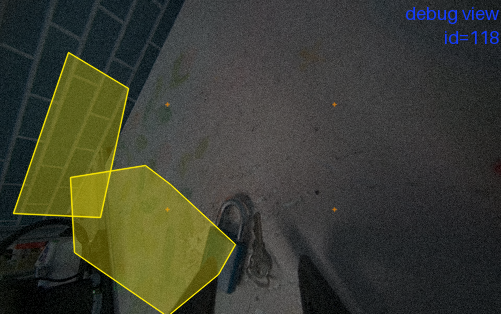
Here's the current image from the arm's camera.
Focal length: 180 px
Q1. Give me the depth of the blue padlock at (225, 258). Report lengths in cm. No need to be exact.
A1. Close to 13 centimetres.

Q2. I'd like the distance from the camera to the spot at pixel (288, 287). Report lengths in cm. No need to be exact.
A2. The spot at pixel (288, 287) sits about 12 centimetres away.

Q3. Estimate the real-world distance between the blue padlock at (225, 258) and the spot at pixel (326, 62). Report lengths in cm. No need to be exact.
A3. I'd say 16 centimetres.

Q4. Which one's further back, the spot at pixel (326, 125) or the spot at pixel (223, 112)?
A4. The spot at pixel (223, 112), it's more distant.

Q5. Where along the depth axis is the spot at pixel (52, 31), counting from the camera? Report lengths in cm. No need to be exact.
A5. Depth: 28 centimetres.

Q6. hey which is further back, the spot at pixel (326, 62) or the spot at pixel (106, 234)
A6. It would be the spot at pixel (106, 234).

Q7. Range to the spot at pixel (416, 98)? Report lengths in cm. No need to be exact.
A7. It's 10 centimetres away.

